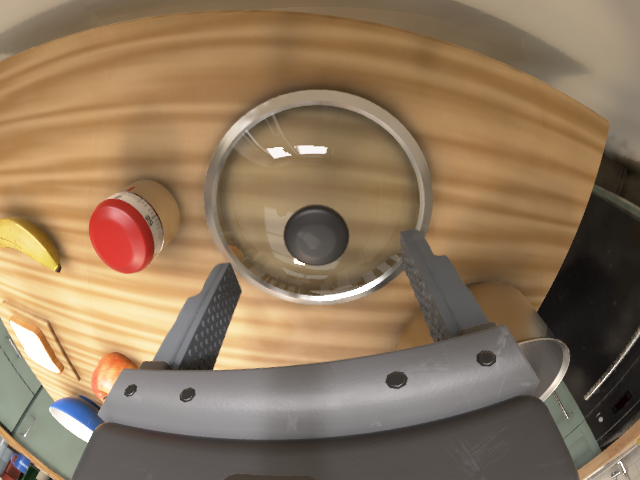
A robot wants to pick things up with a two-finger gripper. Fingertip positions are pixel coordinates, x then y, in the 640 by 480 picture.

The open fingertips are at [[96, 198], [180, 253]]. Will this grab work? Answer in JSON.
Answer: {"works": true}

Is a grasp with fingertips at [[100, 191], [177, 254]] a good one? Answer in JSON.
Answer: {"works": true}

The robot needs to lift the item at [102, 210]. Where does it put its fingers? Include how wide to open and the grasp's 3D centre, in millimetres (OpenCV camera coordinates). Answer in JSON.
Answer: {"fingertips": [[106, 182], [166, 264]], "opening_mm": 84, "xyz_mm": [-147, -12, 205]}

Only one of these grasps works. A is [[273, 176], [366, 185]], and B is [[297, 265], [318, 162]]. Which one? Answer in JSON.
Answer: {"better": "B", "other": "slips"}

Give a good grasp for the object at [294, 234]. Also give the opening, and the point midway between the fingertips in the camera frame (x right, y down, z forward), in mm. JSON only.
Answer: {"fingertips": [[274, 218], [362, 221]], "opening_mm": 62, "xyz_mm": [-1, -14, 207]}

